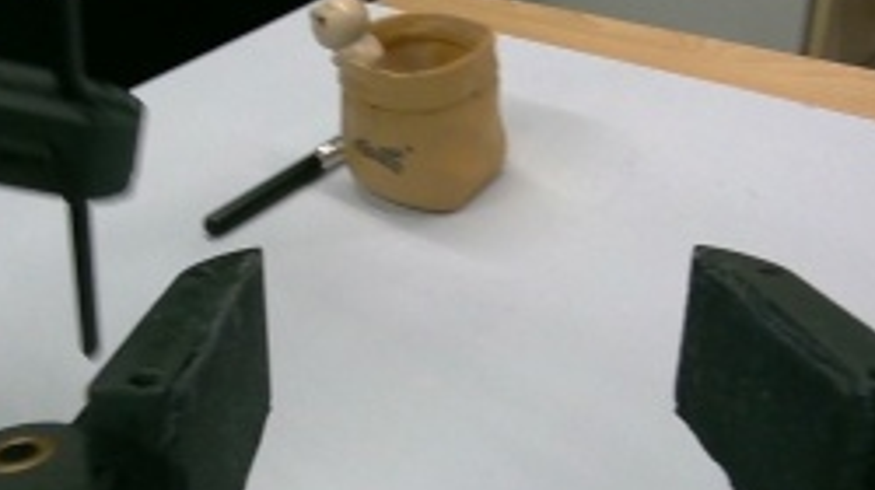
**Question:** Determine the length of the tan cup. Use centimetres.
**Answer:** 10.3 centimetres.

